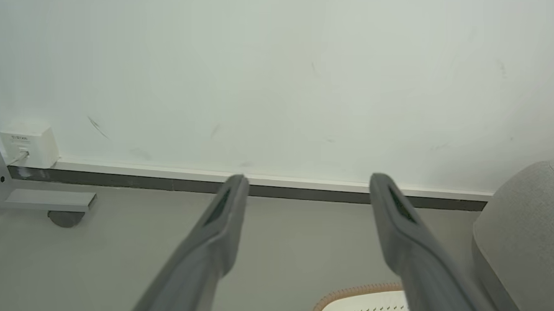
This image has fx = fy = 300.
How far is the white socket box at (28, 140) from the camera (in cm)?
67.0
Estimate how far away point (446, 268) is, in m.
0.069
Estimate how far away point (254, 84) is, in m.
0.676
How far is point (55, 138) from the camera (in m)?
0.706
